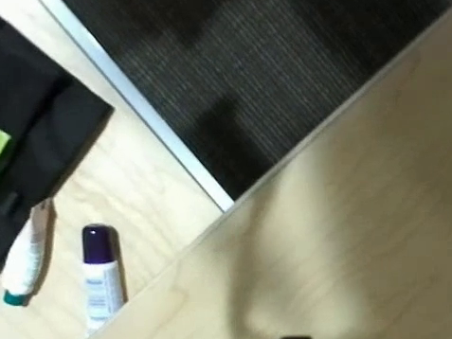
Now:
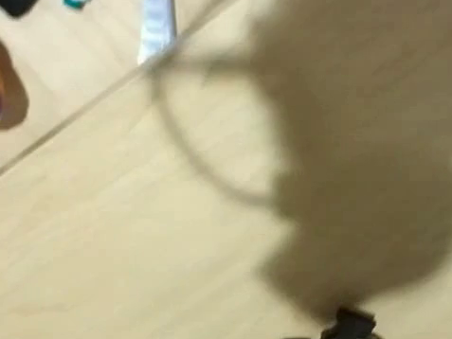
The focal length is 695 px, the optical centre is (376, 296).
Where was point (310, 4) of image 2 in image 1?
[246, 265]
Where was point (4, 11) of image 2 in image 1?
out of view
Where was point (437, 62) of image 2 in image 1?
[419, 314]
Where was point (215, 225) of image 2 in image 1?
out of view
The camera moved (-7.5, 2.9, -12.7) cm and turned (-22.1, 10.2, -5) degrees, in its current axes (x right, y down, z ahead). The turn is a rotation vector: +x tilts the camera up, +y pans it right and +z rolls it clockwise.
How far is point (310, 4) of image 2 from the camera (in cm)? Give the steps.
Same point in image 1: (246, 265)
Lens distortion: small
Without the rotation = (246, 265) rotated by (22.1, -10.2, 5) degrees = (106, -53)
Shift in x = 106 − 310 = -204 px
Pixels from centre = 106 − 376 = -270 px
Depth = (focal length × move right − pixels from centre × move ahead) ÷ shift = (695 × (-7.5) − (-270) × (-12.7)) ÷ (-204) = (-5212.5 − 3429) ÷ (-204) = -8641.5 ÷ (-204) = 42.4 cm
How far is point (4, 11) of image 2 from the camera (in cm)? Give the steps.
Same point in image 1: out of view, so can't triangulate
Estimated depth ≈ 46.9 cm
